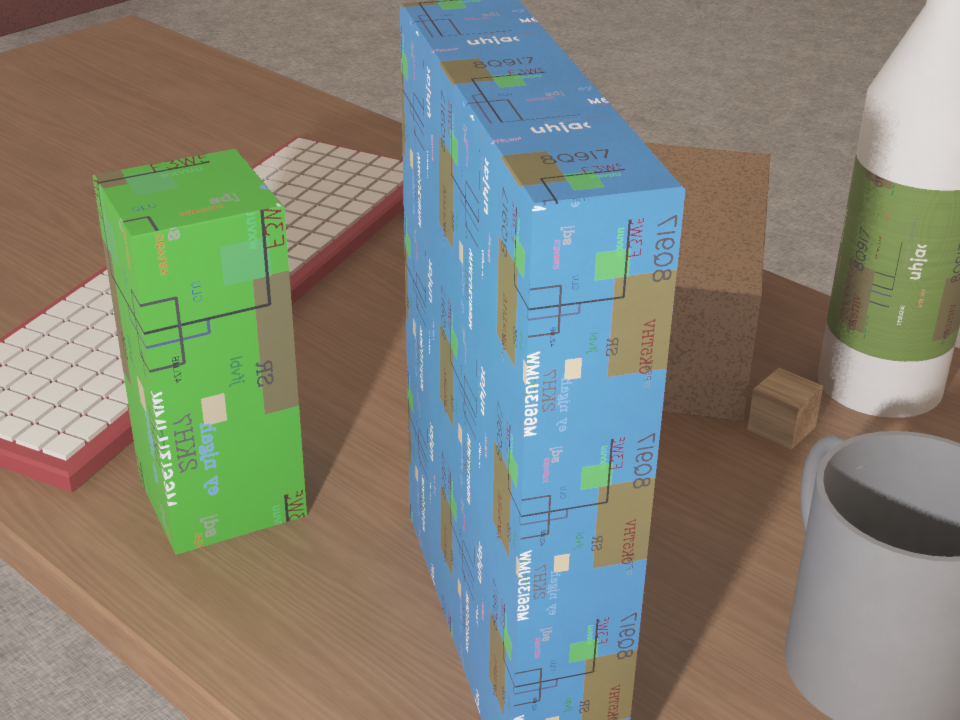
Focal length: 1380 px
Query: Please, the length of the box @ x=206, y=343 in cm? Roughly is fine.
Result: Somewhere around 20 centimeters.
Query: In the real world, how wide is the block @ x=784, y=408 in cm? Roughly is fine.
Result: 4 centimeters wide.
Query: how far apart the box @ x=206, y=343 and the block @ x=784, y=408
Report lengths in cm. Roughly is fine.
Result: roughly 33 centimeters
